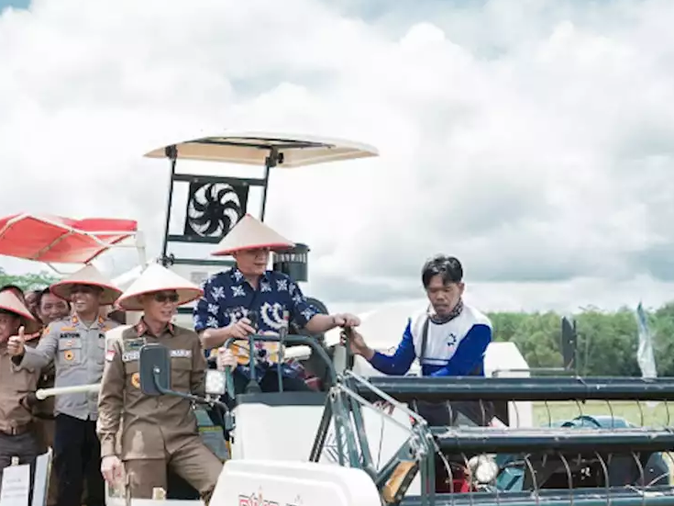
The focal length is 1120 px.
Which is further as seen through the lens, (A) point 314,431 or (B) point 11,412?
(B) point 11,412

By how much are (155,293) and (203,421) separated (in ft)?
3.00

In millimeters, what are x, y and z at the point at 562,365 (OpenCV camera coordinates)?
(1368, 684, 6971)

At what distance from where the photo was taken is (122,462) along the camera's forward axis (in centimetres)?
584

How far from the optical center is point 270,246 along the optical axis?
6.36m

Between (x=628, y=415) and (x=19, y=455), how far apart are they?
2726cm

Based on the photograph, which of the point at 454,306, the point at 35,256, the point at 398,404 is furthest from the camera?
the point at 35,256

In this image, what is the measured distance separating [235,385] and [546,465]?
1906mm

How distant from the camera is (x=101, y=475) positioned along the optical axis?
6.82 metres

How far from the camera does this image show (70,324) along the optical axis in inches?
280

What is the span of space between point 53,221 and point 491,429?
604cm

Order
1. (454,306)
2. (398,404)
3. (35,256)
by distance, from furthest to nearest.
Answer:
1. (35,256)
2. (454,306)
3. (398,404)

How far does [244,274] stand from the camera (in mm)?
6433

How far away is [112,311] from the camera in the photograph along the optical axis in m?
7.75

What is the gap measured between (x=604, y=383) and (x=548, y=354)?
5634cm

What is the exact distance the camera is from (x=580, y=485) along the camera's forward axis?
22.4ft

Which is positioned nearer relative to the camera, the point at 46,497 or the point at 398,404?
the point at 398,404

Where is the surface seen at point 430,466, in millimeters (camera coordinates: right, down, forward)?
(330, 756, 3993)

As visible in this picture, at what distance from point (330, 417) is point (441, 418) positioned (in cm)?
176

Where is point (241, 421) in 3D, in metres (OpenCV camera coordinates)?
(-0.47, 0.84, 5.56)

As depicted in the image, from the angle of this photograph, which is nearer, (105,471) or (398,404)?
(398,404)

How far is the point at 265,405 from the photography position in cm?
563

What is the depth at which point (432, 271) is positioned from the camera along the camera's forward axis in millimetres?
6597
